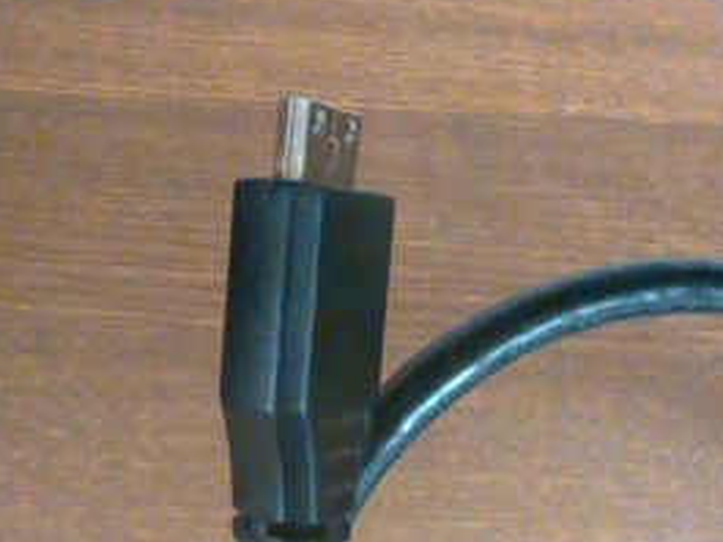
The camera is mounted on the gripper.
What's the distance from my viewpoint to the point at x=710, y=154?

~15.9 in.

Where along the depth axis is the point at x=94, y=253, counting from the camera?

~14.9 in.

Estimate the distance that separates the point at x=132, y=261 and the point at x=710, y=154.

~10.2 in.

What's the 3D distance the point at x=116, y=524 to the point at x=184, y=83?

~7.6 in.

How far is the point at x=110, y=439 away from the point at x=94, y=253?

~3.2 in.

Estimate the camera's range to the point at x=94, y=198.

~15.1 in.

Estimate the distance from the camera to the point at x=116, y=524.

~14.0 in.

